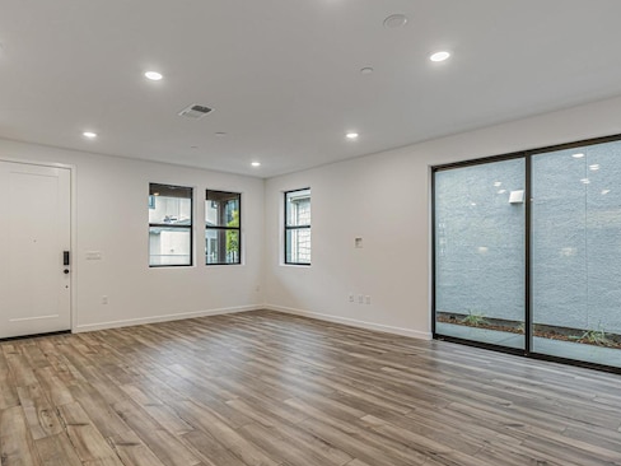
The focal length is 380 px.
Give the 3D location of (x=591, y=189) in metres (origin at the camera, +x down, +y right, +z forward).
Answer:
(-0.46, 2.93, 4.24)

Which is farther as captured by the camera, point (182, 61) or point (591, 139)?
point (591, 139)

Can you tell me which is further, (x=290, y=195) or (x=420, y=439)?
(x=290, y=195)

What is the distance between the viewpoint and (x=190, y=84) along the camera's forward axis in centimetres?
337

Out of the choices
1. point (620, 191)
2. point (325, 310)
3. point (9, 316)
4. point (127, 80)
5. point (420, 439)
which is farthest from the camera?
point (325, 310)

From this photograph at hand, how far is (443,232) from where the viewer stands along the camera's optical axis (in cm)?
541

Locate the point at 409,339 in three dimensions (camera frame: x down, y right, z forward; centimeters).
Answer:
(148, 136, 540)

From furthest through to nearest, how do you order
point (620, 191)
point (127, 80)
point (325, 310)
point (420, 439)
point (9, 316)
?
point (325, 310)
point (9, 316)
point (620, 191)
point (127, 80)
point (420, 439)

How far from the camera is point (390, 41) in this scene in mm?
2782

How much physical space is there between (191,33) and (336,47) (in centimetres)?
103

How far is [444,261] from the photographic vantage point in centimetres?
539

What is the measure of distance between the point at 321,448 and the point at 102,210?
5089 millimetres

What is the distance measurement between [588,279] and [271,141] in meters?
4.01

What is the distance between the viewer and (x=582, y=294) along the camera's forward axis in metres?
4.26

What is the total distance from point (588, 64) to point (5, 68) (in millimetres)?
4699

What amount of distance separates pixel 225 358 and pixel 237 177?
13.7 ft

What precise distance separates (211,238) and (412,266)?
3797 mm

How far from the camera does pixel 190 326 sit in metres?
6.02

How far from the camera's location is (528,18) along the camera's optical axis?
2.57m

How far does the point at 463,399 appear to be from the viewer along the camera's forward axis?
3.22 m

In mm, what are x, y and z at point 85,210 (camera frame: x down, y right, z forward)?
(-343, -3462, 5621)

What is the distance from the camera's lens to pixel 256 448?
2.34m

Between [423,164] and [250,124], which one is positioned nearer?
[250,124]
